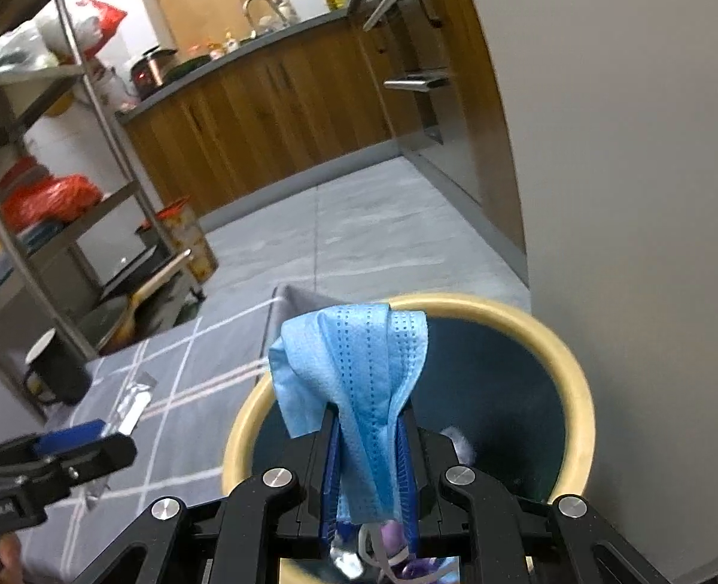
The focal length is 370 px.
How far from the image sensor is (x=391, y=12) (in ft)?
2.441

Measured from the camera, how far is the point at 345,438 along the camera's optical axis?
0.104 m

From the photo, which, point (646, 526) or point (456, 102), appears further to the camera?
point (456, 102)

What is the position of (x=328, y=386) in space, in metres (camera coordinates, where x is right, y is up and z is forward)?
(-0.009, -0.028, 0.109)

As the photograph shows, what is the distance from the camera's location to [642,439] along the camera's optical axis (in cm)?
17.5

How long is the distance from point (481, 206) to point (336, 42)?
1196 millimetres

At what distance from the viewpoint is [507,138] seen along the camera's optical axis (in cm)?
49.1

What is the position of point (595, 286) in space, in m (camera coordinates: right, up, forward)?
(0.156, 0.006, 0.208)

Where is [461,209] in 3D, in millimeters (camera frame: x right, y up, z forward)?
(286, 236, 997)

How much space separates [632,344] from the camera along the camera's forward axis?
0.176 metres

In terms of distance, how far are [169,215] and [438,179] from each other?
36.30 inches

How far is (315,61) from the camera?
144.9 centimetres

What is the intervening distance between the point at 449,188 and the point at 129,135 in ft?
5.260

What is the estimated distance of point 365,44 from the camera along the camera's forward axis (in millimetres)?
1342

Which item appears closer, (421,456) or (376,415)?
(421,456)

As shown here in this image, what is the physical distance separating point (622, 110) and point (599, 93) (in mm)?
18

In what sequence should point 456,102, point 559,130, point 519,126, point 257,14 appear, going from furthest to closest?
point 257,14, point 456,102, point 519,126, point 559,130

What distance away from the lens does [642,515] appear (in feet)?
0.569

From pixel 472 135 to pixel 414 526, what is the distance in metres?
0.704

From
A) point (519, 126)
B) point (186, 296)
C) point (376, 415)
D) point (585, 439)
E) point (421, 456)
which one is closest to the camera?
point (421, 456)

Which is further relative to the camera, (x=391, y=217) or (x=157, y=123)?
(x=157, y=123)

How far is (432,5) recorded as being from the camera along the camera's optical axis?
0.501m

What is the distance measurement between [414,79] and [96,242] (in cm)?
120.8
